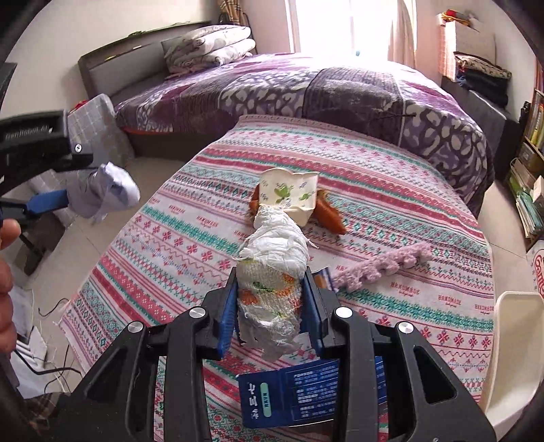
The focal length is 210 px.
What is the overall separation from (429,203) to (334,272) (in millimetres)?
210

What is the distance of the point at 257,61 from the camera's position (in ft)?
3.662

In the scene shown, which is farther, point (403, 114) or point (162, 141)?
point (162, 141)

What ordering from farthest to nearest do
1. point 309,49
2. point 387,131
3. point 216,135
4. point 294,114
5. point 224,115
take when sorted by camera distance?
point 309,49 → point 216,135 → point 224,115 → point 294,114 → point 387,131

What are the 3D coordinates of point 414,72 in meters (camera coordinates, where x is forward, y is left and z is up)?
(0.848, -0.921, 0.968)

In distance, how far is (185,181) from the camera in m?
0.379

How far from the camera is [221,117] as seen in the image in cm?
61.7

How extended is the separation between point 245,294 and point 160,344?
1.88 inches

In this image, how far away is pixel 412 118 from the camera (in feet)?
1.243

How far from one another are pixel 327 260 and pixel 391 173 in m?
0.211

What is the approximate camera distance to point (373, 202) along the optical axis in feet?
0.952

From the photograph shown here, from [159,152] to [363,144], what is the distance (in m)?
1.009

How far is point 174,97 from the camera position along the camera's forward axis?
687mm

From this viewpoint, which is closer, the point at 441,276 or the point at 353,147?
the point at 441,276

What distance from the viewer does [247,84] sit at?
0.564 metres

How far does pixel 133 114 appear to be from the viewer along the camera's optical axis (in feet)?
2.656

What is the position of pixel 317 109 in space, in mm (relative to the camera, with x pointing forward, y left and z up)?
(479, -117, 291)

